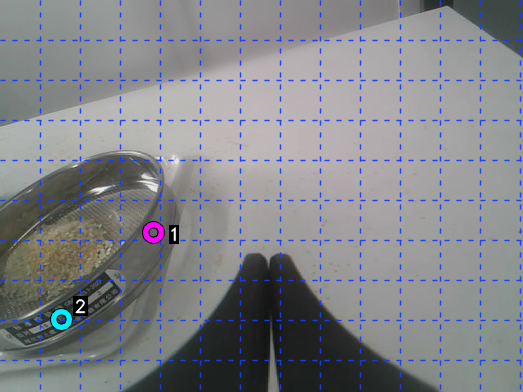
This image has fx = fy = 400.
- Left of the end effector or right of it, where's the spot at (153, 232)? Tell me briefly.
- From what I can see, left.
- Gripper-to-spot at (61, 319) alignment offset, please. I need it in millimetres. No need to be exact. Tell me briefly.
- It needs 133 mm to the left and 114 mm down.
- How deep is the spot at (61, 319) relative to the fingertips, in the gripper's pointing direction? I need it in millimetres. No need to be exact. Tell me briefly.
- Roughly 125 mm ahead of the tips.
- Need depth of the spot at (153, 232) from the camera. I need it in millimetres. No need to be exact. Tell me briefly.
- 324 mm or so.
